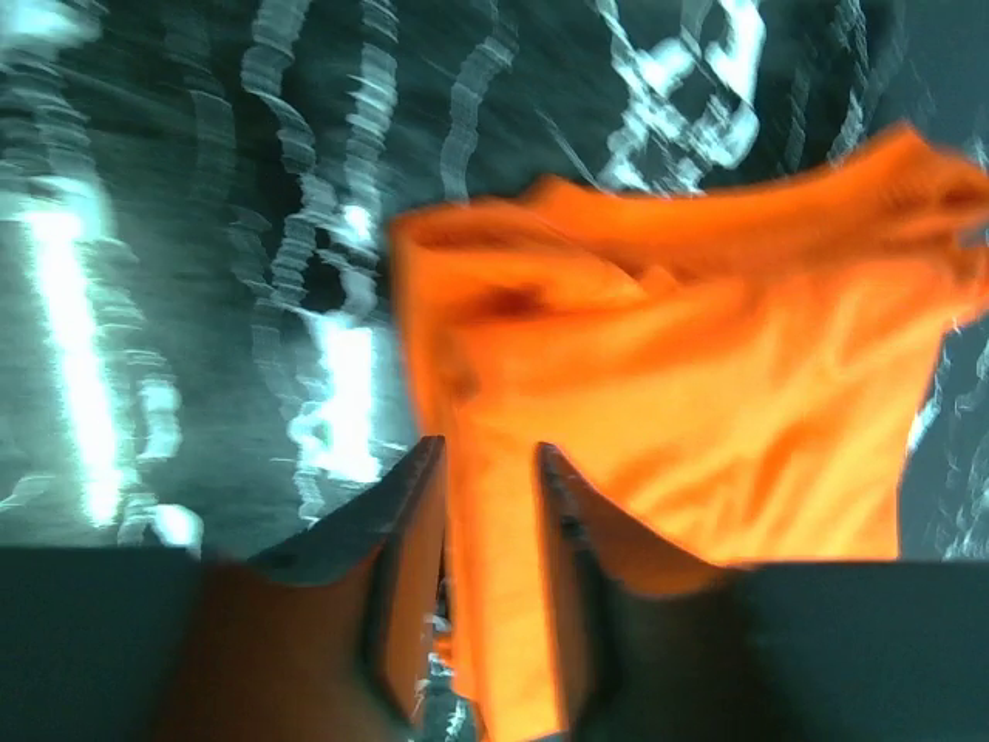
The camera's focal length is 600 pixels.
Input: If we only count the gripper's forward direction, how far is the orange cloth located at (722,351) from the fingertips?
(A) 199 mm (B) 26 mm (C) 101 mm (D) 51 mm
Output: (D) 51 mm
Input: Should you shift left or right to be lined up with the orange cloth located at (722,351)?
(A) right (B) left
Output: (A) right
